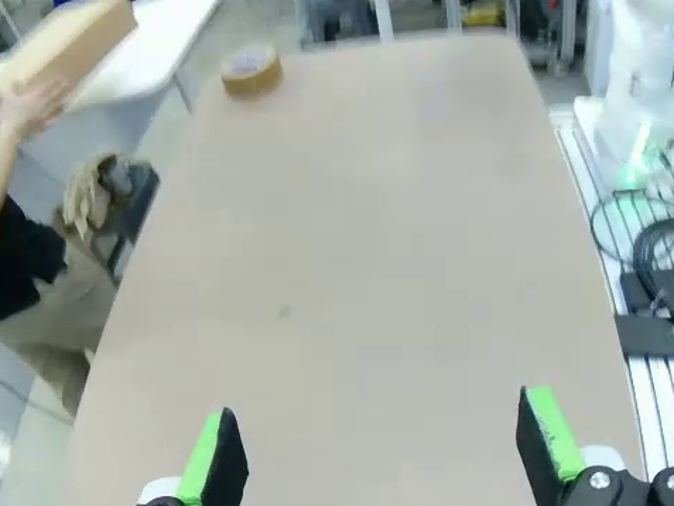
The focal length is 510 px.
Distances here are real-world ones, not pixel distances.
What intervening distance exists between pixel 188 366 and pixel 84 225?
3.871 feet

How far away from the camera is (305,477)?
44.6cm

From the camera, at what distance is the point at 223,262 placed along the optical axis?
25.00 inches

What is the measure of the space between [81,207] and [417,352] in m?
1.344

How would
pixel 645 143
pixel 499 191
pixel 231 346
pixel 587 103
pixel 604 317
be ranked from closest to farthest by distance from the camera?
pixel 604 317 < pixel 231 346 < pixel 499 191 < pixel 645 143 < pixel 587 103

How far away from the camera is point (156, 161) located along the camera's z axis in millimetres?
2362

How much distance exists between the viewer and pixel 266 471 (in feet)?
1.496

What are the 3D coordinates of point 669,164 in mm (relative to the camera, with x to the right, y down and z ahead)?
(553, -149, 720)

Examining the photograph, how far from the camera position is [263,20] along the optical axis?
10.427 feet

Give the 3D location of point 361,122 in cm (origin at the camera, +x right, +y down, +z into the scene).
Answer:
(3.7, -19.9, 76.2)

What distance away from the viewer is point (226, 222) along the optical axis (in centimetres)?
68.2

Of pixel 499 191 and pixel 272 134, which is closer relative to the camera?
pixel 499 191

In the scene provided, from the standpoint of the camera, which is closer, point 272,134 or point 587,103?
point 272,134

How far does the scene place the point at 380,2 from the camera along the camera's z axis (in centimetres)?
207.6

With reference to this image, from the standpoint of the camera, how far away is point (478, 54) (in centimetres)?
82.8

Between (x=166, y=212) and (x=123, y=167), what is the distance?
3.212ft

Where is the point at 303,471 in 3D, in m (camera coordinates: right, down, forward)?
(-0.031, 0.204, 0.450)

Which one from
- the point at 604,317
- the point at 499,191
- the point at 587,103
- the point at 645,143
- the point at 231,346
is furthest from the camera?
the point at 587,103

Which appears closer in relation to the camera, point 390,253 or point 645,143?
point 390,253

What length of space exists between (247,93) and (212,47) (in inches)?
99.51

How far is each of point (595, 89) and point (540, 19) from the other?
598 mm

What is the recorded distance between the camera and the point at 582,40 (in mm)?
2207

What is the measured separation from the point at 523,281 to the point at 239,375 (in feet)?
1.061
